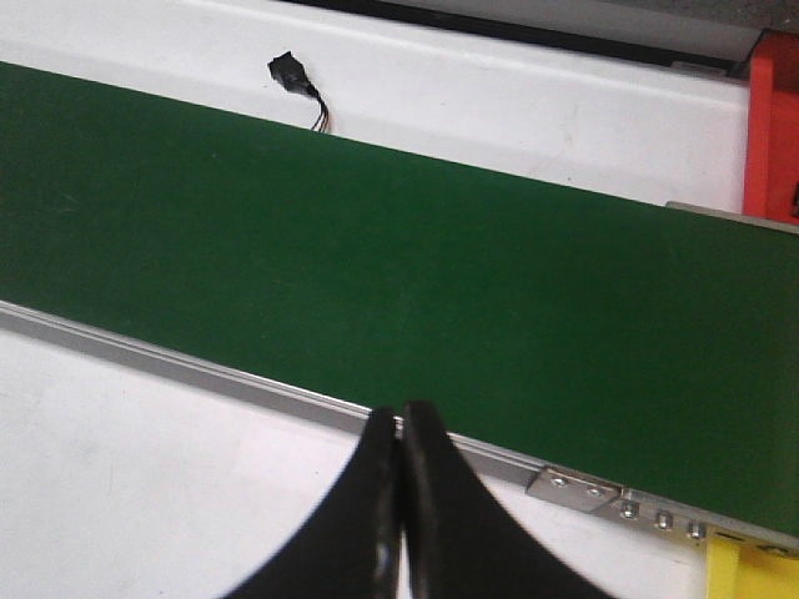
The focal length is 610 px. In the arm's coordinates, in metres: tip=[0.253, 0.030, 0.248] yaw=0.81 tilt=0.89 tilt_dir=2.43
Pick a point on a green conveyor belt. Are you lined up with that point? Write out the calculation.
Green conveyor belt: pixel (594, 333)
Spot straight below the gripper: (432, 556)
Error right in the image ≈ 0.082 m
Error up in the image ≈ 0.093 m
Image right, in the arm's axes = (cos(yaw), sin(yaw)) = (cos(0.81), sin(0.81)) = (0.689, 0.724)
Image up, in the arm's axes = (-sin(yaw), cos(yaw)) = (-0.724, 0.689)
Move = error right × image right + error up × image up = 0.082 × (0.689, 0.724) + 0.093 × (-0.724, 0.689) = (-0.011, 0.123) m
New position = tip + move = (0.253, 0.030) + (-0.011, 0.123) = (0.242, 0.153) m
Length of the move = √((-0.011)² + 0.123²) = 0.123 m
Lined up (within 0.02 m)? 0.123 ≥ 0.02, so no
